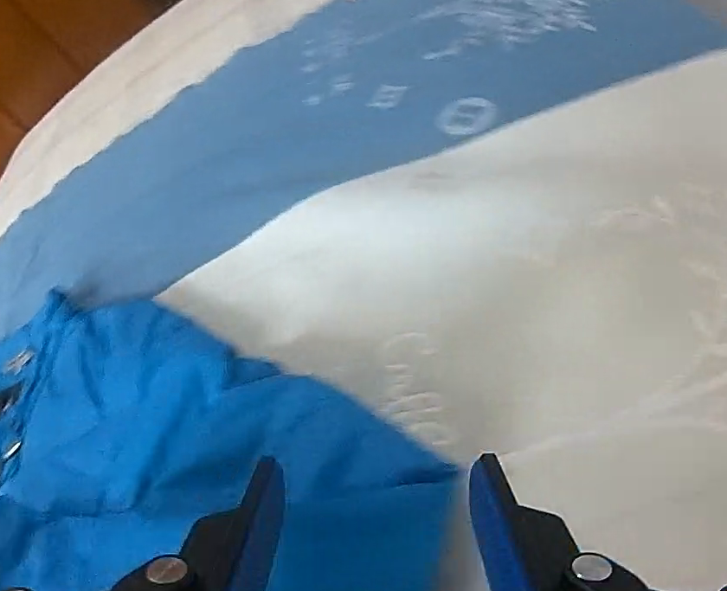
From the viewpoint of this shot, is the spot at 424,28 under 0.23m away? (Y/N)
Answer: N
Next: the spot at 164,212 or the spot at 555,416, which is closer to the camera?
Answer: spot at 555,416
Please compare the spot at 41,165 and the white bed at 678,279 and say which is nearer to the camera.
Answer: white bed at 678,279
